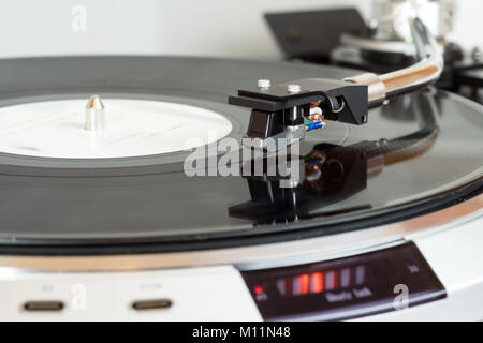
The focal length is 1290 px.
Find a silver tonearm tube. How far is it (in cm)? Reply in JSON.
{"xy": [406, 74], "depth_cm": 52.0}
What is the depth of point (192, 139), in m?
0.497
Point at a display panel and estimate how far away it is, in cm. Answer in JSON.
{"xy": [346, 286], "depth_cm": 38.6}
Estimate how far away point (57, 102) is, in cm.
56.8
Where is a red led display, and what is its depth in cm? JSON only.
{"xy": [321, 281], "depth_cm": 38.5}
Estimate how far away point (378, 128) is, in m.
0.508
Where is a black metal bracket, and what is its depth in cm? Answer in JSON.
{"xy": [309, 93], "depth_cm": 44.5}
